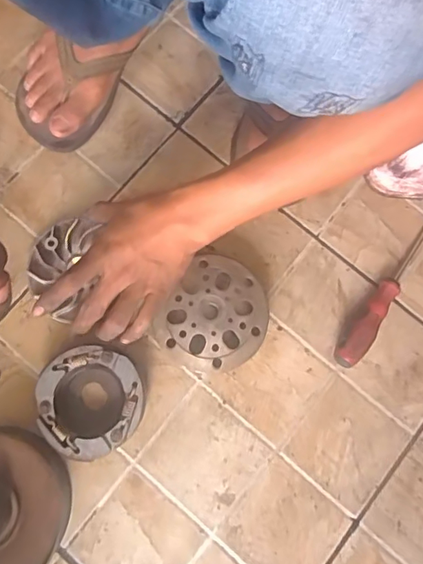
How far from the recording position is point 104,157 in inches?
21.62

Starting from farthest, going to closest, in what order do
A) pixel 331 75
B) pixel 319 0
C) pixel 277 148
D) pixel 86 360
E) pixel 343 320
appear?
1. pixel 343 320
2. pixel 86 360
3. pixel 277 148
4. pixel 331 75
5. pixel 319 0

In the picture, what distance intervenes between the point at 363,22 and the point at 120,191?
16.51 inches

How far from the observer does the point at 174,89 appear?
565 millimetres

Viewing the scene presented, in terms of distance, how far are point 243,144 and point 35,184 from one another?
235mm

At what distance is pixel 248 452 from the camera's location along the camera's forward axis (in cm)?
52.4

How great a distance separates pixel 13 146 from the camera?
54.4 cm

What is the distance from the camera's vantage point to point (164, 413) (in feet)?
1.715

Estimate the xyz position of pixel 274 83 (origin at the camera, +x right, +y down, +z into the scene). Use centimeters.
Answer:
(2.6, -8.2, 19.8)

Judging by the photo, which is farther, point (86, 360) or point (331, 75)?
point (86, 360)

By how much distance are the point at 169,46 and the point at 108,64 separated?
91 millimetres

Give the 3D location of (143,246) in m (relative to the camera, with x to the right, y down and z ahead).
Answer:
(-0.063, -0.034, 0.454)

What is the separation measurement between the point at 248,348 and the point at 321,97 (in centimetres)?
33.8

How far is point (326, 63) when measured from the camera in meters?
0.175

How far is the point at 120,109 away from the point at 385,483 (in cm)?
48.8

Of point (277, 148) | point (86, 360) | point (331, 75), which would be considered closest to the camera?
point (331, 75)

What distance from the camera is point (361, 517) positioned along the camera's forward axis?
1.719 feet

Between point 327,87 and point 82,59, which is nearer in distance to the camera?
point 327,87

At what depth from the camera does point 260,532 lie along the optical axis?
51.8 centimetres

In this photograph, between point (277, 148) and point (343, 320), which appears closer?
point (277, 148)

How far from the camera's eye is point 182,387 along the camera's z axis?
527mm

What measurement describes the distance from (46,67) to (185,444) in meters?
0.427

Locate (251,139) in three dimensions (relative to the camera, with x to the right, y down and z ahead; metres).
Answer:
(0.043, -0.155, 0.525)
